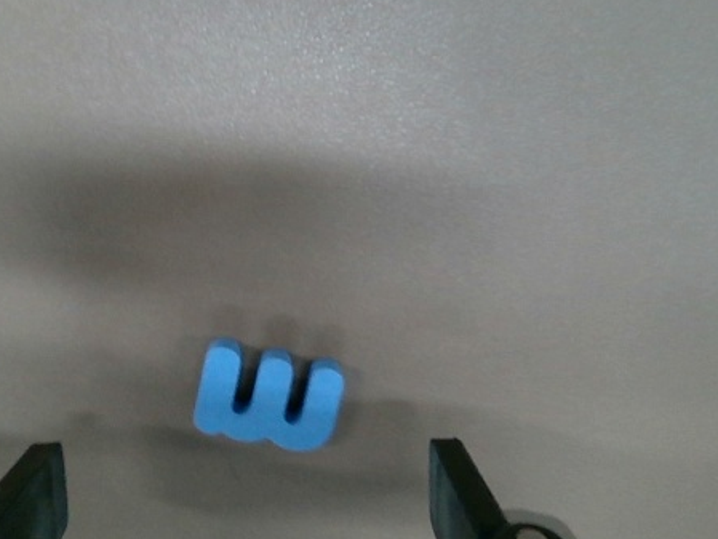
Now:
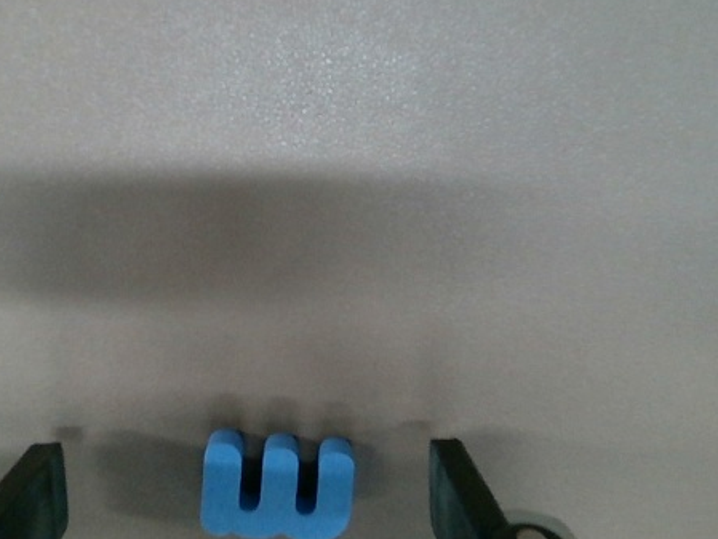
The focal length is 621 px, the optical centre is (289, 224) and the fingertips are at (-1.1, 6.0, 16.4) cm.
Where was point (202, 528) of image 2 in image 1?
[194, 426]
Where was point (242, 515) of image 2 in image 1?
[232, 417]
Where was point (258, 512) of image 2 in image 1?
[248, 416]
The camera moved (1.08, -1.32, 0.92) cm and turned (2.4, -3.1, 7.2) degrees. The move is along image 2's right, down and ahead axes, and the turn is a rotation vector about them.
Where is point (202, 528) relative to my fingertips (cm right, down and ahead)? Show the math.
Same point in image 1: (194, 426)
Lens distortion: small
With the camera's turn undone = (194, 426) rotated by (-2.4, 3.1, -7.2) degrees = (255, 462)
Shift in y = 462 − 528 = -66 px
Pixels from centre = 462 − 224 = 238 px
Depth = (focal length × move down − pixels from centre × move ahead) / shift = (621 × (-1.32) − 238 × 0.92) / (-66) = (-819.72 − 218.96) / (-66) = -1038.68 / (-66) = 15.7 cm
Right of the camera = (x − centre x) × depth / focal length = (202 − 289) × 15.7 / 621 = -2.2 cm
Down from the camera = (y − centre y) × depth / focal length = (528 − 224) × 15.7 / 621 = 7.7 cm
Offset = (right, down, depth) − fingertips = (-2.2, 7.7, 15.7) − (-1.1, 6.0, 16.4) = (-1.1, 1.7, -0.7) cm
Between the fingers? maybe
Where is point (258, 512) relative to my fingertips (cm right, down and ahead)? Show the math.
Same point in image 1: (248, 416)
Lens distortion: small
With the camera's turn undone = (248, 416) rotated by (-2.4, 3.1, -7.2) degrees = (308, 446)
Shift in y = 446 − 512 = -66 px
Pixels from centre = 446 − 224 = 222 px
Depth = (focal length × move down − pixels from centre × move ahead) / shift = (621 × (-1.32) − 222 × 0.92) / (-66) = (-819.72 − 204.24) / (-66) = -1023.96 / (-66) = 15.5 cm
Right of the camera = (x − centre x) × depth / focal length = (258 − 289) × 15.5 / 621 = -0.8 cm
Down from the camera = (y − centre y) × depth / focal length = (512 − 224) × 15.5 / 621 = 7.2 cm
Offset = (right, down, depth) − fingertips = (-0.8, 7.2, 15.5) − (-1.1, 6.0, 16.4) = (0.3, 1.2, -0.9) cm
Between the fingers? maybe
